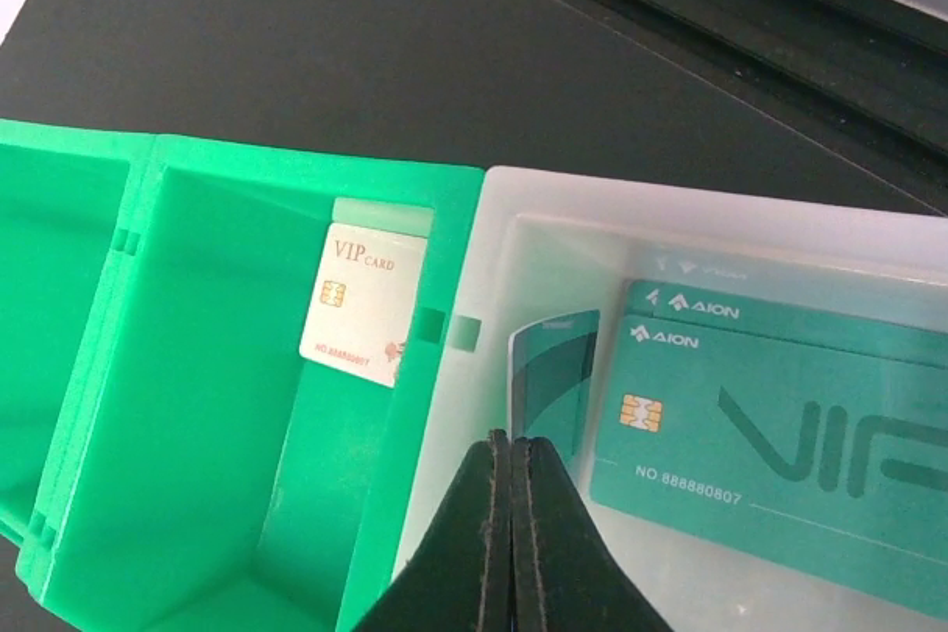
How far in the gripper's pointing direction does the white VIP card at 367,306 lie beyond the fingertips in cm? 12.4
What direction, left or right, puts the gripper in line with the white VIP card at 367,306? left
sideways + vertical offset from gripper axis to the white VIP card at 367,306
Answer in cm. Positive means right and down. [-5.2, 4.3]
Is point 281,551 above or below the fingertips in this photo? below
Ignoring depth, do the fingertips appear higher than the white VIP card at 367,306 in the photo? no
